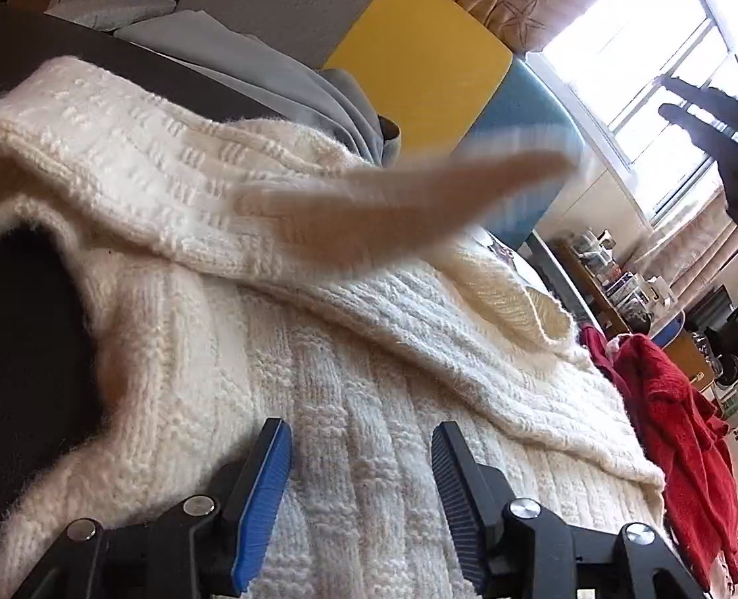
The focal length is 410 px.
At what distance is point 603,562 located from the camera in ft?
0.199

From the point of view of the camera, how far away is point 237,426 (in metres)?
0.111

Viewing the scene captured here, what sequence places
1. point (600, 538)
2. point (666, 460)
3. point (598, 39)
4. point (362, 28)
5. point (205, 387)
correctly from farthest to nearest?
point (598, 39) → point (362, 28) → point (666, 460) → point (205, 387) → point (600, 538)

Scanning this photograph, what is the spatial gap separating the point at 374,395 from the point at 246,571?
97mm

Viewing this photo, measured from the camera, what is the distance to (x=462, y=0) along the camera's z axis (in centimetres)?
86.2

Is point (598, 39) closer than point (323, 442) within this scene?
No

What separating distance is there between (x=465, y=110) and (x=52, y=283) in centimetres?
98.5

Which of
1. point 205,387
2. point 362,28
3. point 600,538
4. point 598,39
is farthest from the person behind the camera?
point 598,39

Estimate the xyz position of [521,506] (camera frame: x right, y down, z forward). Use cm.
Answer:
(3.4, 4.5, 7.5)

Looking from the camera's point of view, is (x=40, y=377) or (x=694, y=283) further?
(x=694, y=283)

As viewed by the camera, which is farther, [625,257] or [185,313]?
[625,257]

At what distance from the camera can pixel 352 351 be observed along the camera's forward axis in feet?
0.547

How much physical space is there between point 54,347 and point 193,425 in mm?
54

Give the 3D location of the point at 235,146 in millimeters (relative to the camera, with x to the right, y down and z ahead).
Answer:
(-67, -78, 187)

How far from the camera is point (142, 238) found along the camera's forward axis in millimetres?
120

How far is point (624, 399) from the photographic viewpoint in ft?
1.408

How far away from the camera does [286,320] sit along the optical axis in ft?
0.513

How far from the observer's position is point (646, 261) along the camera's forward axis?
1.529 meters

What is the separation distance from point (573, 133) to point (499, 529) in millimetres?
1232

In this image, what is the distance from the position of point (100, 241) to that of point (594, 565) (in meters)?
0.168

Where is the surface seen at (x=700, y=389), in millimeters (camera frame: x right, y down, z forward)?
(1895, 479, 1693)

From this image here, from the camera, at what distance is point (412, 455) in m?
0.142

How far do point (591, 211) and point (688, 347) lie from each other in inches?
47.28
